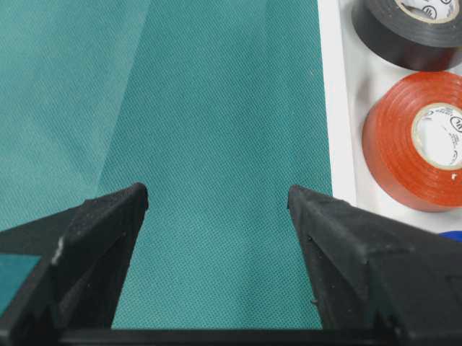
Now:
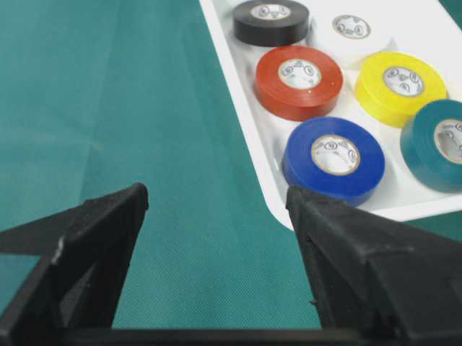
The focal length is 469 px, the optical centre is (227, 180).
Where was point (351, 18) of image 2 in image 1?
out of view
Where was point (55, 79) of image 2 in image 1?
[57, 54]
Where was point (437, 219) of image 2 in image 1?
out of view
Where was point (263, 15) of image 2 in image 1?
out of view
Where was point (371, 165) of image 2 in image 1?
out of view
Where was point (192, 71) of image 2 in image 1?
[273, 75]
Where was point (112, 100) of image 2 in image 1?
[141, 113]
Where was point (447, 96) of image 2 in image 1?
out of view
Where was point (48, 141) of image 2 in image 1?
[33, 178]
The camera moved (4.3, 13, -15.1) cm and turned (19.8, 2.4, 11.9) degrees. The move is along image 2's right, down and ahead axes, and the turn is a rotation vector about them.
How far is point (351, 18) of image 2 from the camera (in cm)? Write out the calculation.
In image 1: out of view, so can't triangulate
Estimated depth ~ 45.0 cm
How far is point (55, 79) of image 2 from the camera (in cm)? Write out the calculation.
In image 1: (57, 54)
Lens distortion: small
Without the rotation = (57, 54) rotated by (-19.8, -2.4, -11.9) degrees = (32, 257)
Parallax in y = 257 - 79 = 178 px
Pixels from centre = 257 - 180 = 77 px
Depth = (focal length * move down - pixels from centre * move ahead) / parallax = (469 * 13 - 77 * (-15.1)) / 178 = (6097 - (-1162.7)) / 178 = 7259.7 / 178 = 40.8 cm
